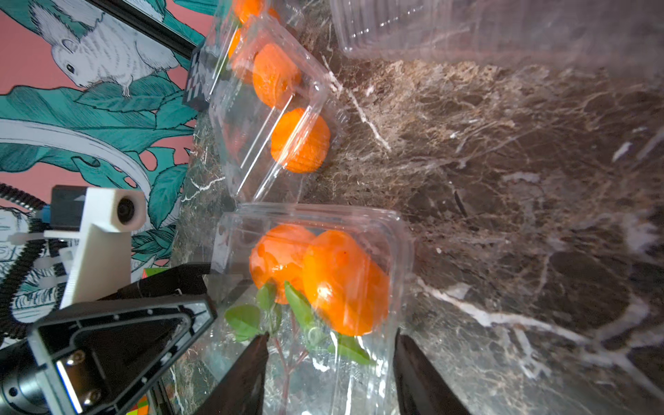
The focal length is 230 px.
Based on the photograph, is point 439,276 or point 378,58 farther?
point 378,58

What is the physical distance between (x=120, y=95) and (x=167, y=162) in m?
0.159

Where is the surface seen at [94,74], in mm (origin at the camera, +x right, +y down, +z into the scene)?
(-511, -282, 506)

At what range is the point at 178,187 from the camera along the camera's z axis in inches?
24.89

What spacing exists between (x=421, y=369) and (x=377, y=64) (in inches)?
8.68

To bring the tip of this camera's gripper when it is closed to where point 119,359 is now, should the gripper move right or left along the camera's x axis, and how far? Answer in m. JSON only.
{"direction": "left", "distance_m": 0.116}

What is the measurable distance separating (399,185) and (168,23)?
2.269 feet

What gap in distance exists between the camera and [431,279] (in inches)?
5.98

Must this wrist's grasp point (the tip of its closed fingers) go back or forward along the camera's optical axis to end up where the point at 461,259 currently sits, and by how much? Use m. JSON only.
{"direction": "forward", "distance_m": 0.047}

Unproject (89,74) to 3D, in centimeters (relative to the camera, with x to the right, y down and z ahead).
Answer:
(-51.7, -28.0, 50.1)

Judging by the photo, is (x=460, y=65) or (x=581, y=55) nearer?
(x=581, y=55)

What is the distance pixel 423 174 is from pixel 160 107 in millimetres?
692

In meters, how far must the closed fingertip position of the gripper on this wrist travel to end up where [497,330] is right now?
0.096

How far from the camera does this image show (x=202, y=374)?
0.363m

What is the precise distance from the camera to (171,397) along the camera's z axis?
0.440m

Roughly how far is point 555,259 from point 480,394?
77 mm

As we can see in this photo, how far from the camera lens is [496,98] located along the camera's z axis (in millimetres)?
142

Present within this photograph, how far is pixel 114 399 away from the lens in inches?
4.67

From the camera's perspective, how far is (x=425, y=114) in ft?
0.564

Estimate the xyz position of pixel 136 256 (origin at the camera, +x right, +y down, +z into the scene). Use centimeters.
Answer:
(-47.8, 9.9, 57.8)

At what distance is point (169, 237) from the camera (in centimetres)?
62.6

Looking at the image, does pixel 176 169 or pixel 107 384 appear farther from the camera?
pixel 176 169

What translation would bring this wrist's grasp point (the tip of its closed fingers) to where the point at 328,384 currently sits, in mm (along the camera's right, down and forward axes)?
(-1, 78, 92)

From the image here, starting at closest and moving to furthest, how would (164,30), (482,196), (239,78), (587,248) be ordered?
(587,248)
(482,196)
(239,78)
(164,30)

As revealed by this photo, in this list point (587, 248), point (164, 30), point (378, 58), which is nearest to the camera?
point (587, 248)

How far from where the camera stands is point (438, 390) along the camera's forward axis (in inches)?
2.57

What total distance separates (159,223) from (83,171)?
0.577 ft
